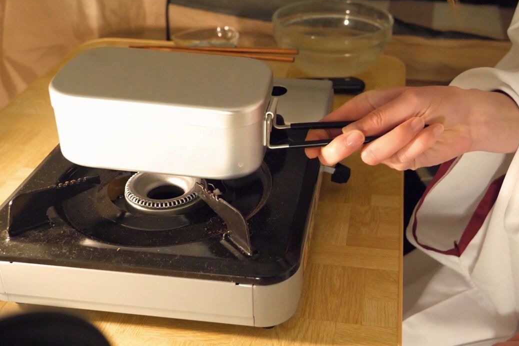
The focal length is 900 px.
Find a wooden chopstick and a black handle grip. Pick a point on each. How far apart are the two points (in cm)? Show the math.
Wooden chopstick: pixel (229, 51), depth ≈ 106.0 cm
Black handle grip: pixel (322, 142), depth ≈ 72.1 cm
Offset in the image plane ≈ 15.1 cm
Depth offset = 106.0 - 72.1 = 33.9 cm
Distance = sqrt(offset in the image plane^2 + depth offset^2) = sqrt(15.1^2 + 33.9^2) = 37.1 cm
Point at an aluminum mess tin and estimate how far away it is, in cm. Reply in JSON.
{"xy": [163, 111], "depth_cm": 66.7}
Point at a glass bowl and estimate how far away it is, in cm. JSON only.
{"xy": [333, 35], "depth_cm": 118.9}
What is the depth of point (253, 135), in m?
0.68
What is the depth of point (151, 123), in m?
0.67
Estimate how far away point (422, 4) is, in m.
1.17
